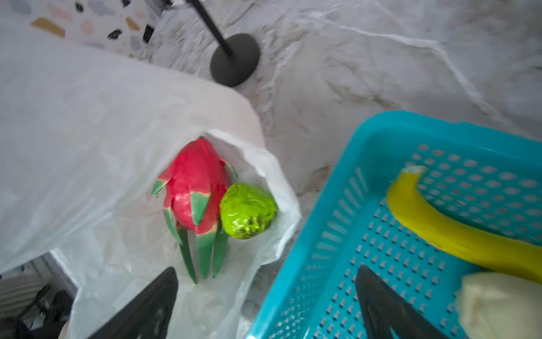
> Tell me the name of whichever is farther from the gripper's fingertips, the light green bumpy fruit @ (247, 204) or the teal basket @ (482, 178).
teal basket
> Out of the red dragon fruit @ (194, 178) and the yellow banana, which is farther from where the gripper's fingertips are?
yellow banana
